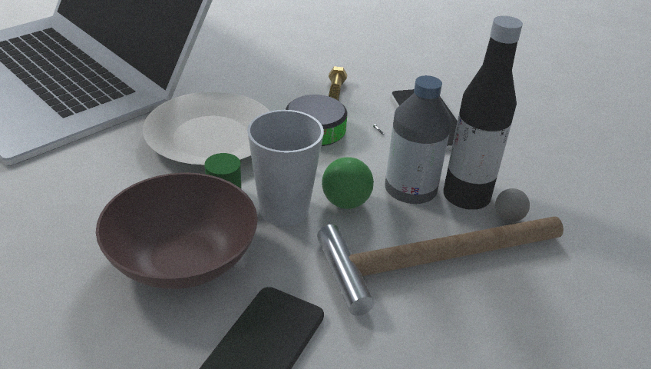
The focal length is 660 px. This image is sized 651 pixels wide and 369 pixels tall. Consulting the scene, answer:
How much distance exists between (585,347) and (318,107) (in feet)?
1.489

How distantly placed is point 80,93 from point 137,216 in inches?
11.97

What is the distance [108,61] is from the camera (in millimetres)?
1024

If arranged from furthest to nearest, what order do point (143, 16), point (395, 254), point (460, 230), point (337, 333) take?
point (143, 16) → point (460, 230) → point (395, 254) → point (337, 333)

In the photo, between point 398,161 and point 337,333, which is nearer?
point 337,333

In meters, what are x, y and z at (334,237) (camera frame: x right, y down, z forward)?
(0.010, 0.058, 0.719)

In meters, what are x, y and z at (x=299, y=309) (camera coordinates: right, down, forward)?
(-0.026, 0.124, 0.661)

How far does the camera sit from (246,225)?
2.362 feet

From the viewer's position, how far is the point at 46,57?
3.356ft

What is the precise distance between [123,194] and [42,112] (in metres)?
0.271

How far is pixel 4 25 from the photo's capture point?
44.35 inches

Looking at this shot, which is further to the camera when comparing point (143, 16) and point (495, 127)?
point (143, 16)

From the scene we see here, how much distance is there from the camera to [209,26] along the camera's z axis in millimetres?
1165

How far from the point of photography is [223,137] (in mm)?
895

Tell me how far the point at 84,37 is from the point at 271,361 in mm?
707

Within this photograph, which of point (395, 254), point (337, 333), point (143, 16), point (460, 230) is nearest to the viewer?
point (337, 333)

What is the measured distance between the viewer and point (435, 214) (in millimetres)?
798

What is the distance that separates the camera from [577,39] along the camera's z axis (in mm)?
1200

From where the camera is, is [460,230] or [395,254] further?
[460,230]

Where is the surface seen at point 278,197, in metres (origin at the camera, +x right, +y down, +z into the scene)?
(-0.052, 0.014, 0.734)

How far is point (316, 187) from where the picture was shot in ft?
2.712

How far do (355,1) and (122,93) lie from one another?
530 millimetres

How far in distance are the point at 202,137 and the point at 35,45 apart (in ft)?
1.205
